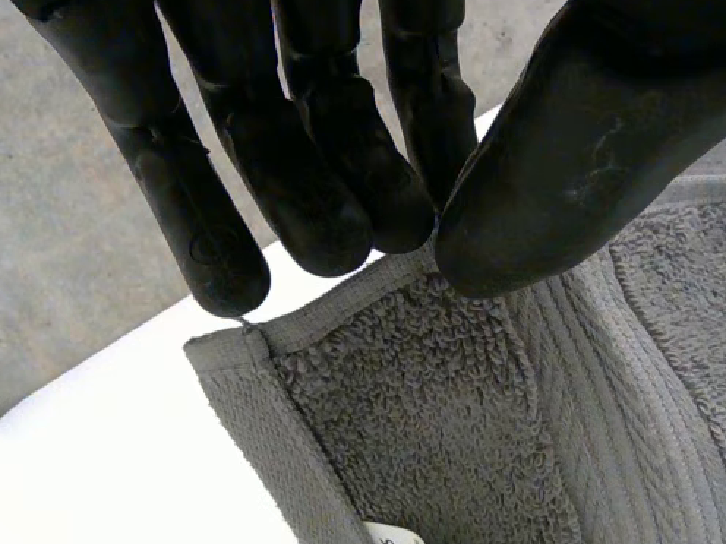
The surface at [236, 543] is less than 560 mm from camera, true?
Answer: yes
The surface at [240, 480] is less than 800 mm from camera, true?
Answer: yes
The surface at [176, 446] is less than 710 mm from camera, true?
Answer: yes
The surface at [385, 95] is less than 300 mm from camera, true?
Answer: no
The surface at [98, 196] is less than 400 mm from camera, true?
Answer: no
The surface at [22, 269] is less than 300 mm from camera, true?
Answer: no
